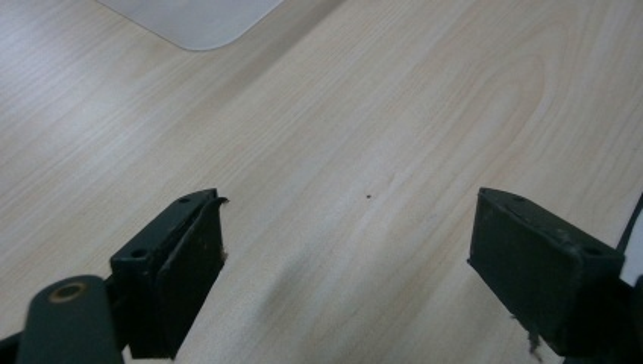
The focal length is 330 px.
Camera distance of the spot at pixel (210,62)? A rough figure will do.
0.19 m.

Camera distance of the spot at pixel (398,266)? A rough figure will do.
0.13 m.

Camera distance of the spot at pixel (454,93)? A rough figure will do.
0.16 m.

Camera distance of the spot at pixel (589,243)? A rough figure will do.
0.06 m.

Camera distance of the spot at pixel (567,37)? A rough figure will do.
0.17 m.

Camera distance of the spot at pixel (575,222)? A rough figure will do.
0.13 m.

